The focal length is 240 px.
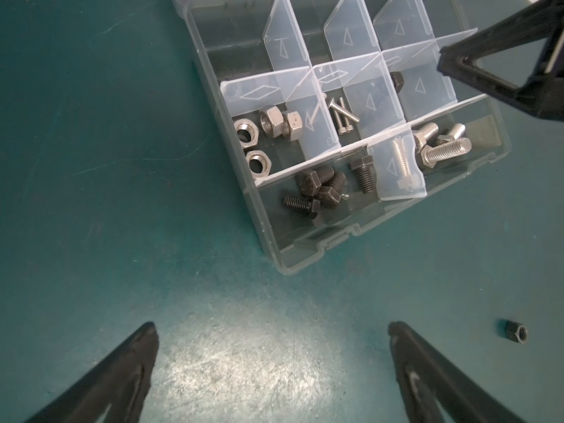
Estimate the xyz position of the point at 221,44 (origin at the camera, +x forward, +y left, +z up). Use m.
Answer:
(0.208, 0.055, 0.141)

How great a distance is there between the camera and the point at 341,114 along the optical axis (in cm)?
24.4

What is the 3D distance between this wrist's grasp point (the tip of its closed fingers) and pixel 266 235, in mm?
79

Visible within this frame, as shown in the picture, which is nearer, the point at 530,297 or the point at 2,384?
the point at 2,384

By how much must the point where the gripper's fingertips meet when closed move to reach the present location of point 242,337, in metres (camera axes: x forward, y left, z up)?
(0.105, 0.029, -0.050)

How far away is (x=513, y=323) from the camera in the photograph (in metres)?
0.310

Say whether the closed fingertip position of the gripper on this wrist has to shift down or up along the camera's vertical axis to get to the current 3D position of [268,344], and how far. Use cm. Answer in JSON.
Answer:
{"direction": "down", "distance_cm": 5.9}

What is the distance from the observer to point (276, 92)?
19.4 centimetres

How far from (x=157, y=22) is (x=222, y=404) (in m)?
0.302

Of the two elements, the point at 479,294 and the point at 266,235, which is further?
the point at 479,294

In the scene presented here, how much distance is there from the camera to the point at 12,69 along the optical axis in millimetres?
159

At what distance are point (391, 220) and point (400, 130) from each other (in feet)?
0.308

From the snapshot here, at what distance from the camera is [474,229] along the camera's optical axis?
306 millimetres

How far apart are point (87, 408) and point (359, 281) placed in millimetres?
224

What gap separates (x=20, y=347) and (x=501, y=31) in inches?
14.83

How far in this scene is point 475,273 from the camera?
0.299m

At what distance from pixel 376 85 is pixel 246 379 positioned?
0.266 m

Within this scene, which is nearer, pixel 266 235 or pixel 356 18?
pixel 266 235

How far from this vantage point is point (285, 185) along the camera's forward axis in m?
0.222

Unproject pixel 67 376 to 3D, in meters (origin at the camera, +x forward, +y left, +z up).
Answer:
(0.159, 0.147, -0.105)

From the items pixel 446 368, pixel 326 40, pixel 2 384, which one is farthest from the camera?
pixel 326 40

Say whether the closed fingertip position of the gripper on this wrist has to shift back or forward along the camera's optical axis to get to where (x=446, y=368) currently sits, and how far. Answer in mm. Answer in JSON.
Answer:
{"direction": "back", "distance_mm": 23}

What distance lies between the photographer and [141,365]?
0.083 m

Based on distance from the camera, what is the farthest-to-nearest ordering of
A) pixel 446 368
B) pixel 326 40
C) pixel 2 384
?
pixel 326 40 → pixel 2 384 → pixel 446 368

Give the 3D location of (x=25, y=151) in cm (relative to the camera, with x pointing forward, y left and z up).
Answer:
(15.9, 18.1, 3.9)

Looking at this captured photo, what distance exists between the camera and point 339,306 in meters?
0.234

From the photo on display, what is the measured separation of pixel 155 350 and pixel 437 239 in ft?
0.982
